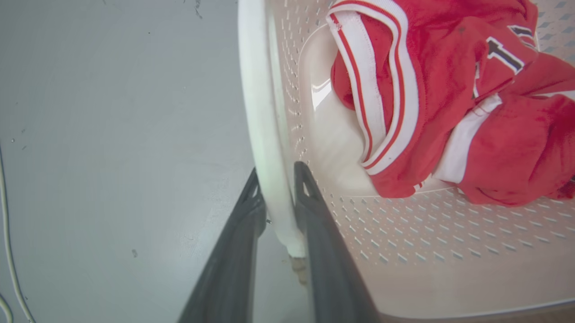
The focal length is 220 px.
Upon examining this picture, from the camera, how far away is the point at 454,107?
0.598ft

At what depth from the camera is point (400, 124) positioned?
0.20 meters
